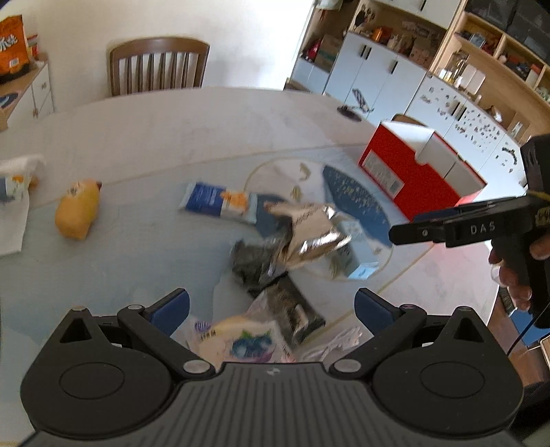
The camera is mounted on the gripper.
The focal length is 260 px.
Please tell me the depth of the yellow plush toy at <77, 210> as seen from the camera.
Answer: Roughly 21.3 cm.
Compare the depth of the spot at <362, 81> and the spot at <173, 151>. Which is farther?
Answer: The spot at <362, 81> is deeper.
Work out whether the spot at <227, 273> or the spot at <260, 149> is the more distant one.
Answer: The spot at <260, 149> is the more distant one.
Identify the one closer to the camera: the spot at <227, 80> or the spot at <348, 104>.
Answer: Looks like the spot at <227, 80>.
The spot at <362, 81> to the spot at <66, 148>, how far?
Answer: It comes to 250.3 cm.
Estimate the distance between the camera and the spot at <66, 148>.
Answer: Its depth is about 31.2 cm.
